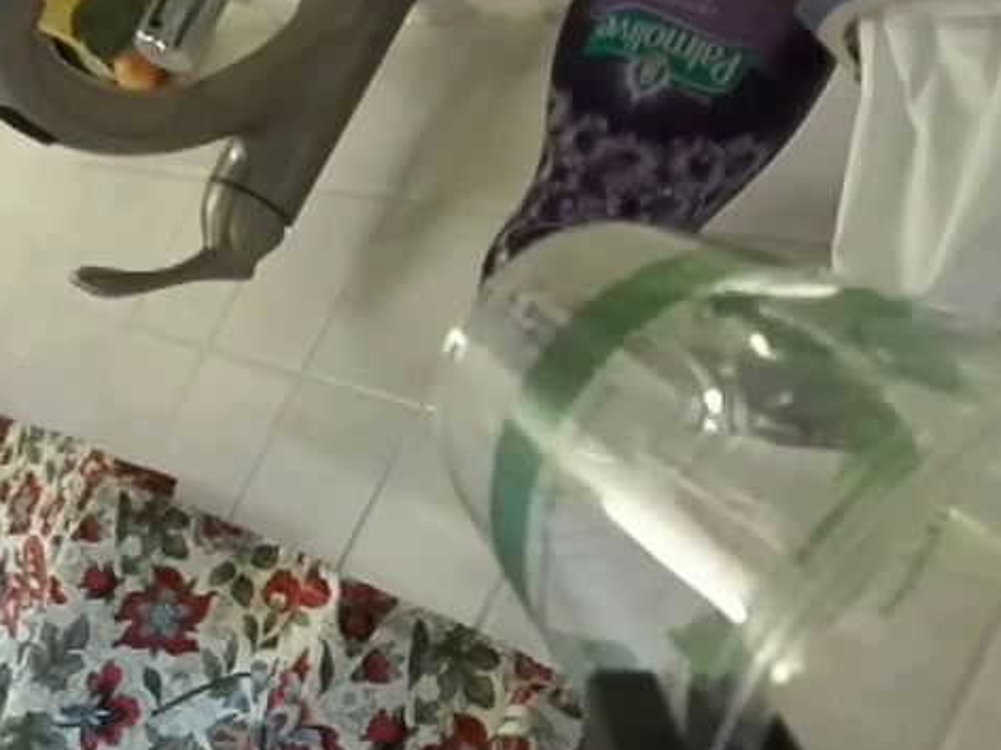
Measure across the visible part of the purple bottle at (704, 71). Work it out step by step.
Real span ≈ 10.5 cm
Endpoints: (561, 26), (811, 106)
Span in the image = √((811 - 561)² + (106 - 26)²) = 262 px
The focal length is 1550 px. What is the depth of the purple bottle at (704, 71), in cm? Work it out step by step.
Distance from the camera = focal length · real span / span in the image = 1550 · 10.5 / 262 = 62.1 cm
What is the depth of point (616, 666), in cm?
16.7
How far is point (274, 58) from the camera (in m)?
0.86
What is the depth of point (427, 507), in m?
0.81
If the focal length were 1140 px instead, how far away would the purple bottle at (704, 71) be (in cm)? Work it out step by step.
Distance from the camera = focal length · real span / span in the image = 1140 · 10.5 / 262 = 45.7 cm
